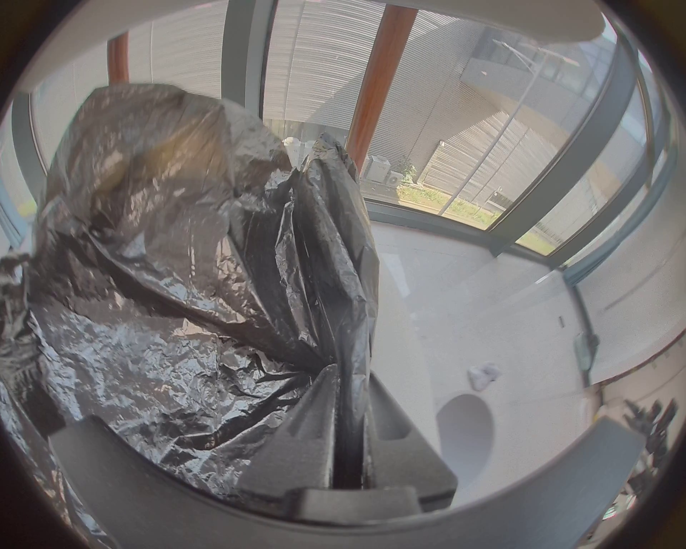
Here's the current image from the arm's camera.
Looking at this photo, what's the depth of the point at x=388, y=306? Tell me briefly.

Around 591 millimetres.

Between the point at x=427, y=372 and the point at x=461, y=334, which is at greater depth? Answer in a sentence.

The point at x=461, y=334 sits farther back.

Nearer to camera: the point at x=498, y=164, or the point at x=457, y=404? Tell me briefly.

Should be the point at x=457, y=404.

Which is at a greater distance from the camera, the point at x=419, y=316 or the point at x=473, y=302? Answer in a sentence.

My answer is the point at x=473, y=302.

